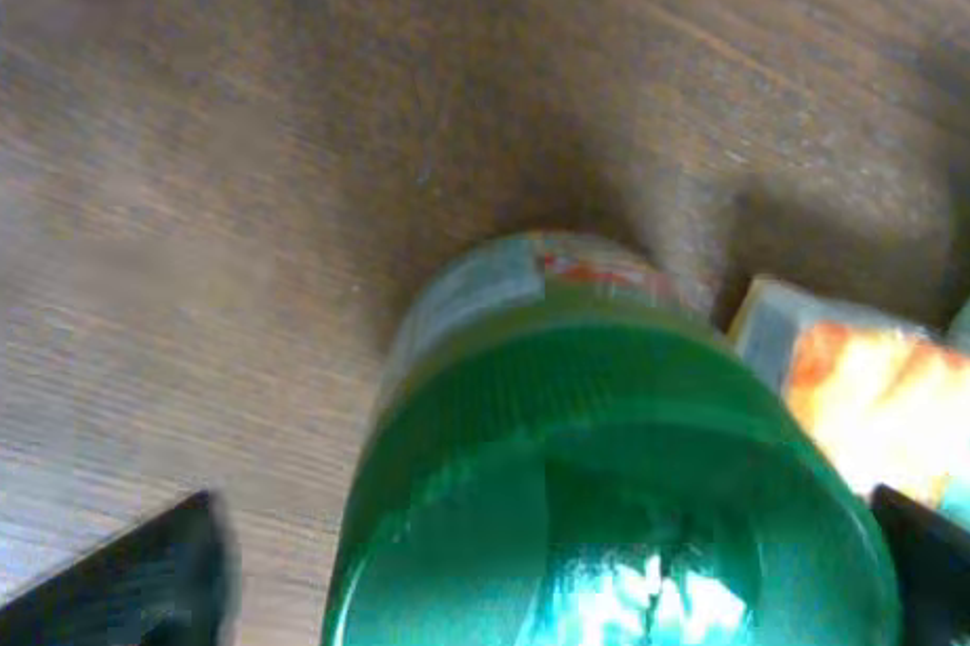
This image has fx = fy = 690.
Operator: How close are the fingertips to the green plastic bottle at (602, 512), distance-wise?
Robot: The fingertips are 0.029 meters from the green plastic bottle at (602, 512).
